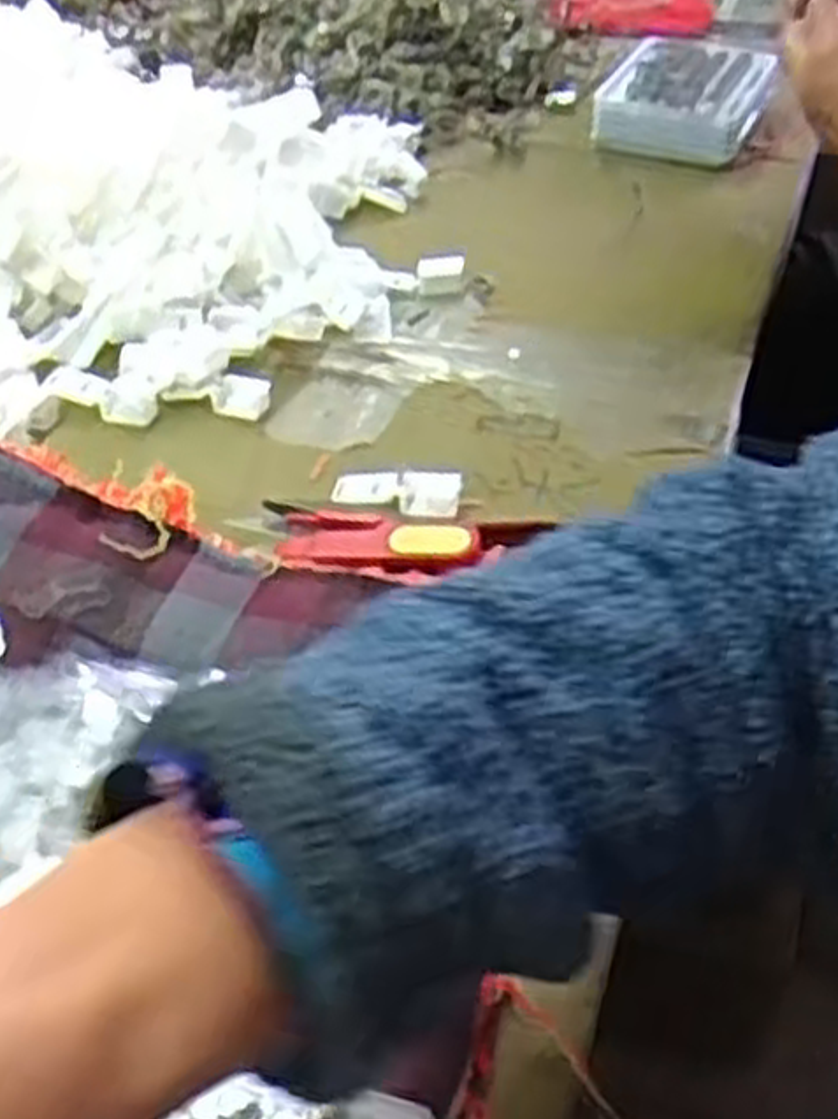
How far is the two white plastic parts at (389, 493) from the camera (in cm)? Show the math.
Edge pixels: (331, 491), (462, 497)
Real size ≈ 5.8 cm
Apparent size = sqrt((462 - 331)^2 + (497 - 491)^2) = 131 px
Focal length ≈ 1360 px
Depth = focal length * real size / apparent size = 1360 * 5.8 / 131 = 60.2 cm
